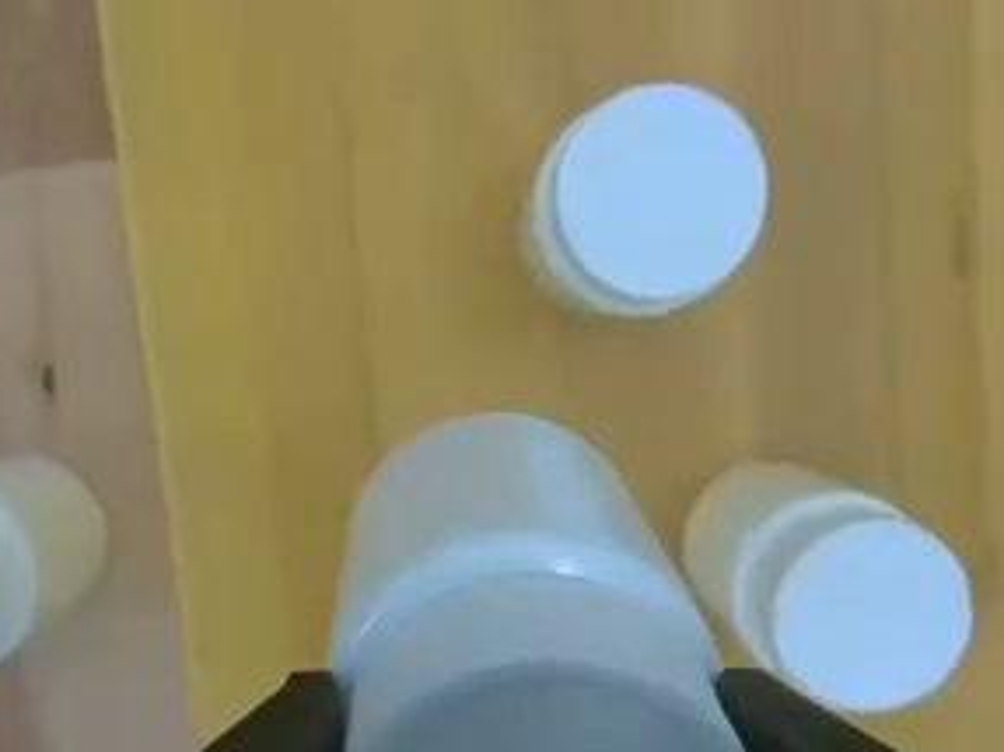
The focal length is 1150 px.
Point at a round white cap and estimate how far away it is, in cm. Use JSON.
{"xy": [662, 166], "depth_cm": 18.9}
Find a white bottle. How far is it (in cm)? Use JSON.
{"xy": [830, 582], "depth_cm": 20.3}
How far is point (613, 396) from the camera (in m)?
0.267
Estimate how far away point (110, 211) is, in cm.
26.4
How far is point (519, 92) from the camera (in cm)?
25.7
